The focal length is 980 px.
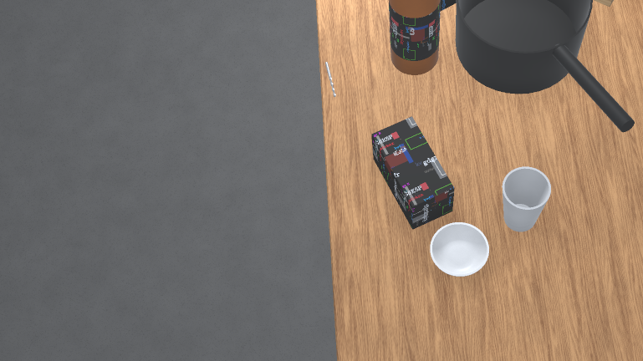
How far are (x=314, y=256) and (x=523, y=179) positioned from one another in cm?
84.6

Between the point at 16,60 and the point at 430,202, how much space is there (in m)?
1.46

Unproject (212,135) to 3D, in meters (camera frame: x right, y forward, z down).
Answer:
(-0.256, 2.313, -0.105)

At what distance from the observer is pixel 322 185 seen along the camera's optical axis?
7.314 feet

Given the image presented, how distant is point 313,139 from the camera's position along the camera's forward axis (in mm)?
2286

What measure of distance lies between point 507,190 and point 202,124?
3.624 ft

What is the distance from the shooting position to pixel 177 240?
2197mm

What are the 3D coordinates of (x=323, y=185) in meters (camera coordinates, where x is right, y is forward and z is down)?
(0.004, 2.229, 0.010)

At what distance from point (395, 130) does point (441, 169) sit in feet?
0.30

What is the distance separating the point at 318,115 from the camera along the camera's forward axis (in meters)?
2.31

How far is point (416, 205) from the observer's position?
1364mm

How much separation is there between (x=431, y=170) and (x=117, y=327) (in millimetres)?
997

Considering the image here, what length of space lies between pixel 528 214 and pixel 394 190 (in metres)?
0.20

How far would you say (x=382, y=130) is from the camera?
1422 millimetres

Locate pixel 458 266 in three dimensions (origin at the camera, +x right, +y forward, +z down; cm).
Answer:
(19.5, 139.5, 12.3)

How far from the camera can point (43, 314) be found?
214.3 centimetres

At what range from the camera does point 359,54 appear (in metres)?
1.58

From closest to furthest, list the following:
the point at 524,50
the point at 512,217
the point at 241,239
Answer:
1. the point at 512,217
2. the point at 524,50
3. the point at 241,239

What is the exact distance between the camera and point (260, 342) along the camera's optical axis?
2072 mm

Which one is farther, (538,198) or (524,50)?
(524,50)

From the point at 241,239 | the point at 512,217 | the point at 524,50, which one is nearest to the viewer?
the point at 512,217
